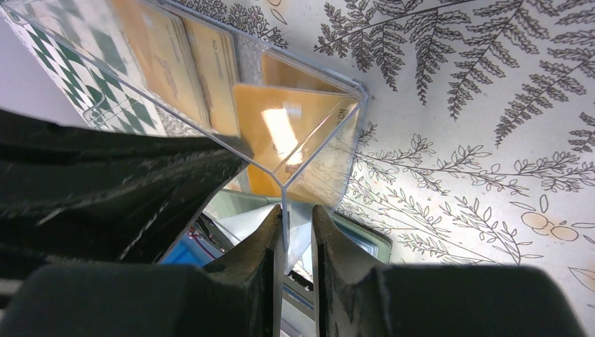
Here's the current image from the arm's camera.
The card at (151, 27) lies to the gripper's left.
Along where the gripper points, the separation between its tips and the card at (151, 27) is 112 millimeters.
